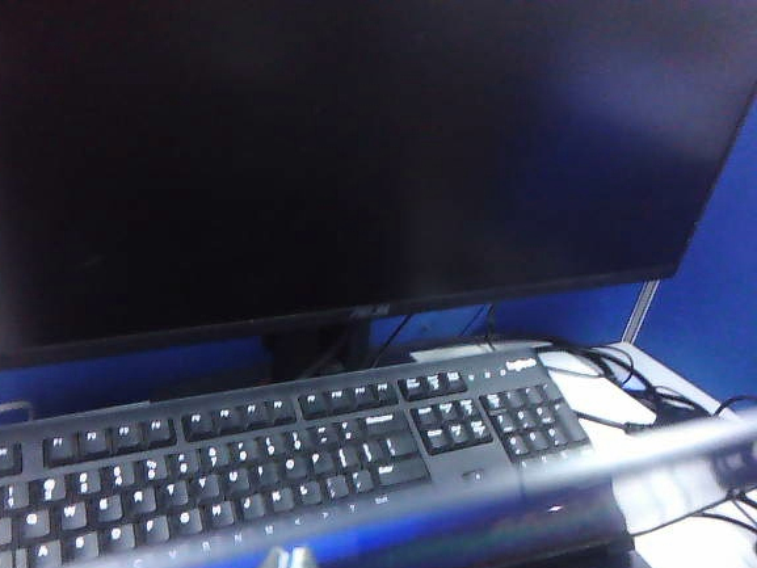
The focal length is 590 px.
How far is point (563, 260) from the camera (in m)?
0.446
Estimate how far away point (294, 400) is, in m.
0.432
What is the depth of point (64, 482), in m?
0.357
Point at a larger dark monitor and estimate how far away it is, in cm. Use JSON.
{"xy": [155, 173], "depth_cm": 28.8}
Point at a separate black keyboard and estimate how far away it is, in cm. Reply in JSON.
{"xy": [53, 492], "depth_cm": 35.0}
